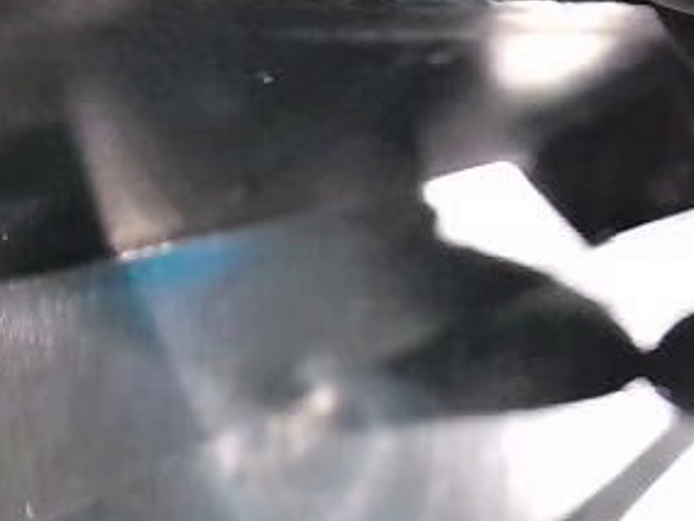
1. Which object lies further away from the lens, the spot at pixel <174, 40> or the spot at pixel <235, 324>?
The spot at pixel <235, 324> lies farther out.
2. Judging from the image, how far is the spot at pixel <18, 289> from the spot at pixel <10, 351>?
They're about 0.7 cm apart.
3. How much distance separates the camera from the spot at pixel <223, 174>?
7.7 cm.
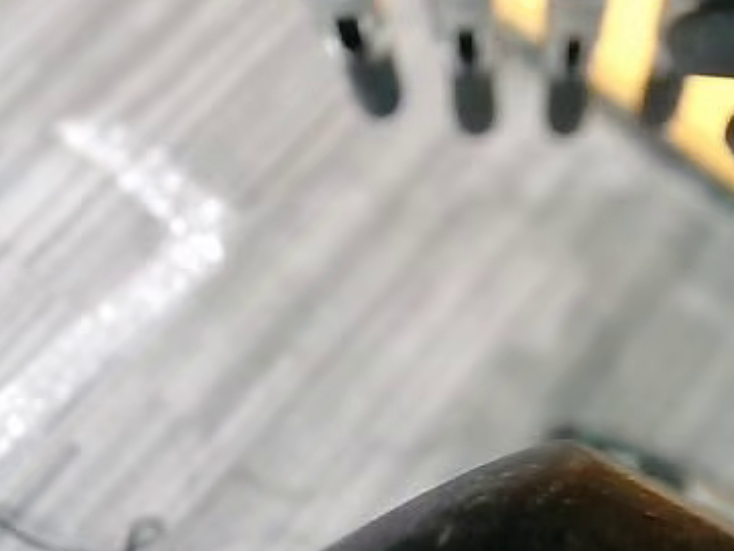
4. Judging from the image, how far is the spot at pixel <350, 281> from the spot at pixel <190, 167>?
They're about 21.4 cm apart.
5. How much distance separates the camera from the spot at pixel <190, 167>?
67.5 cm.
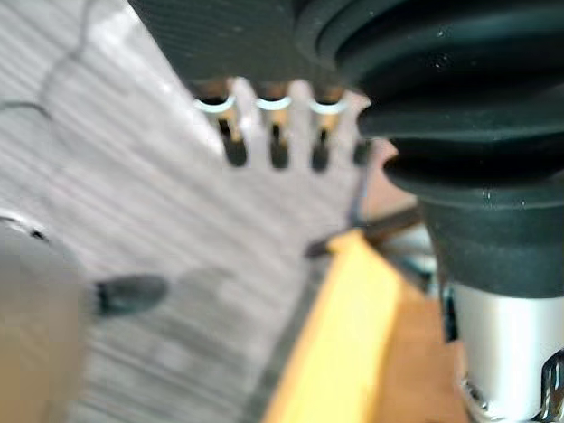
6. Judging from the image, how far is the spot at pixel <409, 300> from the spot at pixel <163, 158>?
They're about 57.4 cm apart.
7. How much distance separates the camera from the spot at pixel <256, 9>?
6.5 cm.
